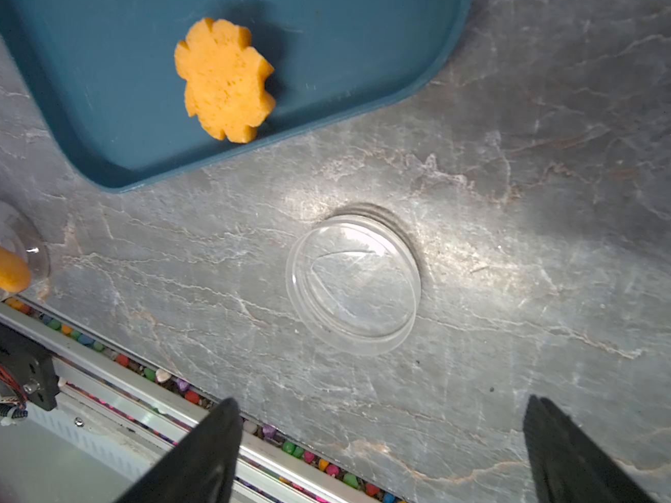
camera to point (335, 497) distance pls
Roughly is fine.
26 cm
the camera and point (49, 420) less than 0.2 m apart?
No
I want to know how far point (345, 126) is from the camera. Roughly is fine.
14 cm
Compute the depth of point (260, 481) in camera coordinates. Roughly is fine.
29 cm
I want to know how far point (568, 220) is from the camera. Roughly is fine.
12 cm
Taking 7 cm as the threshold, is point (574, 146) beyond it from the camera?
Yes
